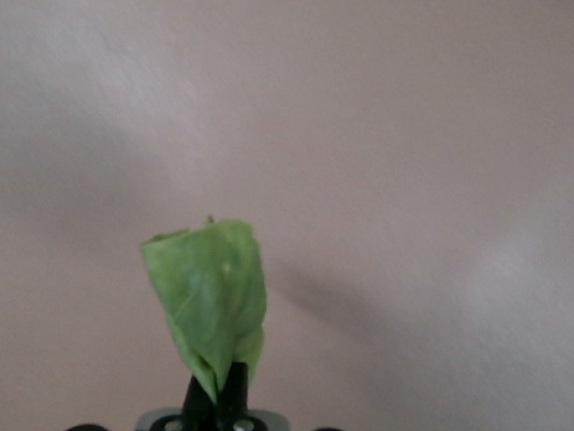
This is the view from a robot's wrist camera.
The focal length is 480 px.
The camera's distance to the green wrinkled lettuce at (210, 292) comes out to 140 mm.
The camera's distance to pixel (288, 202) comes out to 325 mm.
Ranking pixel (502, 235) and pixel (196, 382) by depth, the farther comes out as pixel (502, 235).
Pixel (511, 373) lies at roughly 336 mm from the camera.
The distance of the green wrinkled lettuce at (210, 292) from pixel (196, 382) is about 28 mm.
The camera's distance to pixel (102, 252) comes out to 325 mm.
